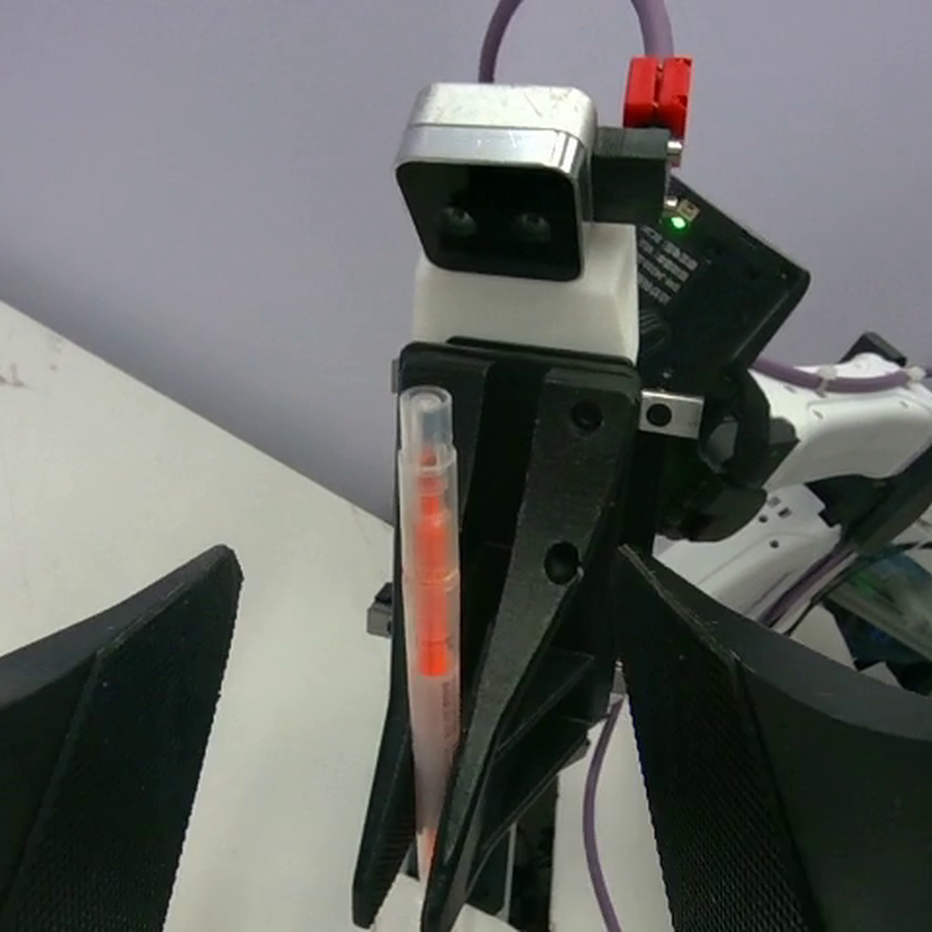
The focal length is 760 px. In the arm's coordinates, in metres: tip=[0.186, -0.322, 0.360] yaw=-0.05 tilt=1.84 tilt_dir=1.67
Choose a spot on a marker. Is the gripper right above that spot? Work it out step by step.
Marker: at (432, 583)
Where the gripper would land: (416, 596)
Error right in the picture ≈ 0.000 m
Error up in the picture ≈ -0.002 m
Picture right, in the arm's axes = (cos(yaw), sin(yaw)) = (cos(-0.05), sin(-0.05)) = (0.999, -0.050)
Picture up, in the arm's axes = (-sin(yaw), cos(yaw)) = (0.050, 0.999)
Move = error right * picture right + error up * picture up = 0.000 * (0.999, -0.050) + (-0.002) * (0.050, 0.999) = (0.000, -0.002) m
New position = tip + move = (0.186, -0.322) + (0.000, -0.002) = (0.186, -0.324) m
Length of the move = sqrt(0.000^2 + (-0.002)^2) = 0.002 m
Lined up (within 0.02 m)? 0.002 < 0.02, so yes
